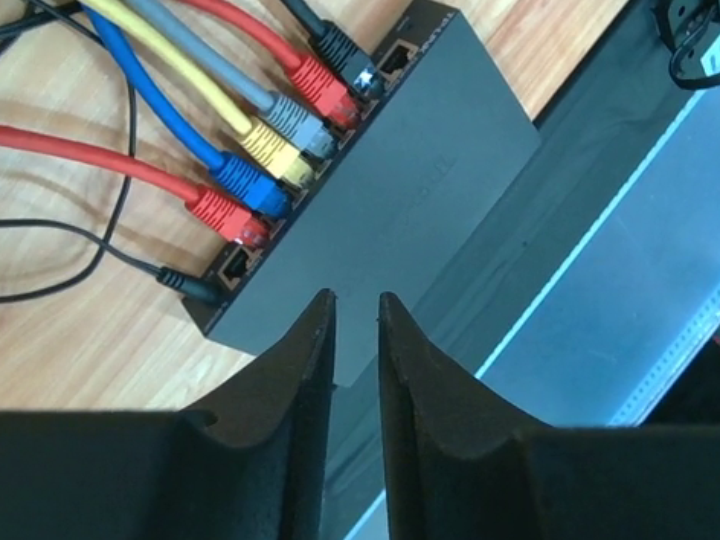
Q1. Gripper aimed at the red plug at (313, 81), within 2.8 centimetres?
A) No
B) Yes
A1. B

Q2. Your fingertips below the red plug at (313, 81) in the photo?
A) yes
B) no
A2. A

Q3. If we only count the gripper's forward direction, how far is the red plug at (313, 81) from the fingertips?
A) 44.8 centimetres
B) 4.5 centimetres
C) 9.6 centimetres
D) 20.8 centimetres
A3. C

